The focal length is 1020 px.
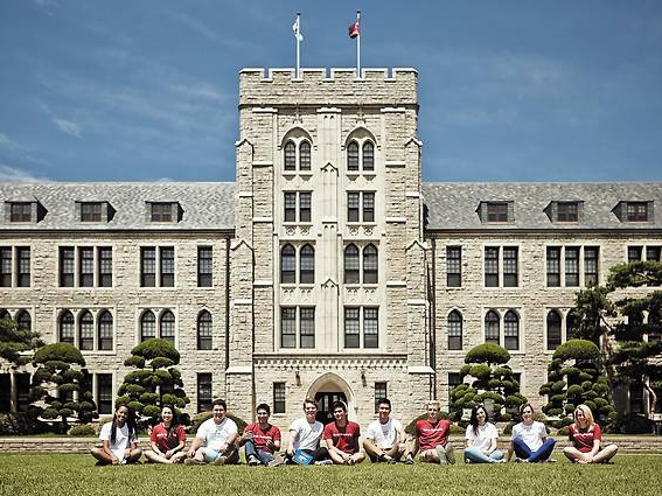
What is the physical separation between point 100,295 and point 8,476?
33246 mm

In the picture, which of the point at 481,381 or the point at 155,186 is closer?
the point at 481,381

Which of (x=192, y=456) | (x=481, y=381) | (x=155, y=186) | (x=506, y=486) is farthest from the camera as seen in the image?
(x=155, y=186)

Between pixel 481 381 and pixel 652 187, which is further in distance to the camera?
pixel 652 187

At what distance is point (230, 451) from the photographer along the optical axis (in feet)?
72.3

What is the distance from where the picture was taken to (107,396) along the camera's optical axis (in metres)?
50.7

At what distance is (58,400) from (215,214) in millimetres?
12396

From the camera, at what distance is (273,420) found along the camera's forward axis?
47121 mm

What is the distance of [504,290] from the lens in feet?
170

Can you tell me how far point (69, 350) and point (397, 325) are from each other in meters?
15.6

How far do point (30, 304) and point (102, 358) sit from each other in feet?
15.3

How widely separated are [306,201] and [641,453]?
2046 cm

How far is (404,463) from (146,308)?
31.9 m

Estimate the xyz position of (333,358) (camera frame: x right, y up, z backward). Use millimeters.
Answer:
(109, -5167, -47563)

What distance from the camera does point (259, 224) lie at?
1915 inches

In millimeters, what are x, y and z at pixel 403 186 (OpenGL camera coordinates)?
(3468, 2965, -48912)

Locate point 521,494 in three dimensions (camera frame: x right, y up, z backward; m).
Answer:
(2.89, -3.74, -15.52)

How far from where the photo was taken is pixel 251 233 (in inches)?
1910

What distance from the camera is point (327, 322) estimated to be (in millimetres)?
48312

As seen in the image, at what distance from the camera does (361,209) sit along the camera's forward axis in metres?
49.0

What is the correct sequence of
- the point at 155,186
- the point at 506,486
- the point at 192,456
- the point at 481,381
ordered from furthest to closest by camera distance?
the point at 155,186 > the point at 481,381 > the point at 192,456 > the point at 506,486

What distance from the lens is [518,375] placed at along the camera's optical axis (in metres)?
51.2

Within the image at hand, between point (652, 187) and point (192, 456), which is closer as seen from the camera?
point (192, 456)
